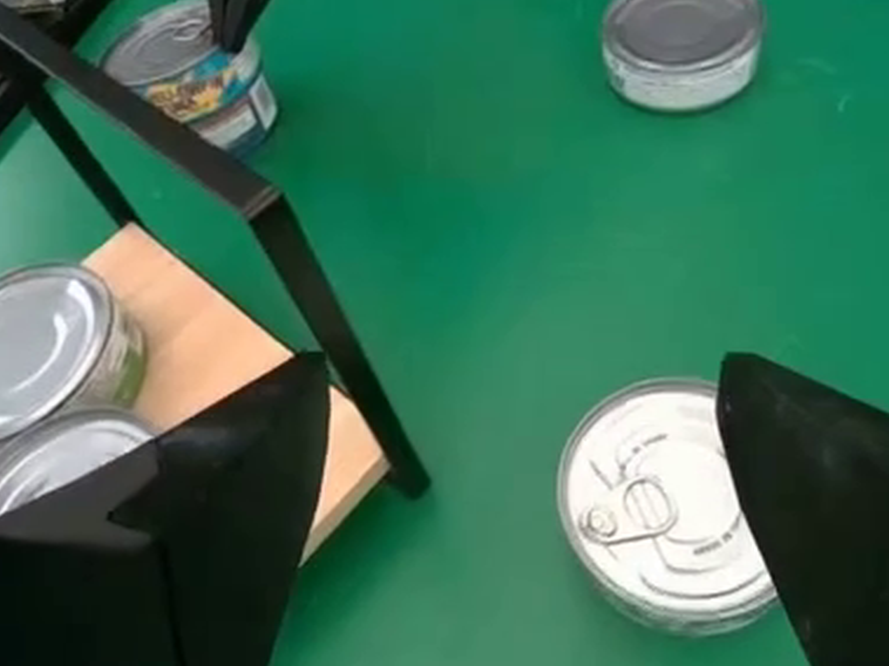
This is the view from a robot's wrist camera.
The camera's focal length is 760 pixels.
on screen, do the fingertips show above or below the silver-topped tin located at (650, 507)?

above

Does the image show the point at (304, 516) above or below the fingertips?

below

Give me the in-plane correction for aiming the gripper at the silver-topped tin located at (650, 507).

right: 6.1 cm, then down: 11.5 cm

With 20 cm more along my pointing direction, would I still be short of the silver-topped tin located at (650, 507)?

no

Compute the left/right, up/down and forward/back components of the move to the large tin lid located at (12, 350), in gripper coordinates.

left: 18.5 cm, then down: 8.2 cm, then forward: 17.7 cm

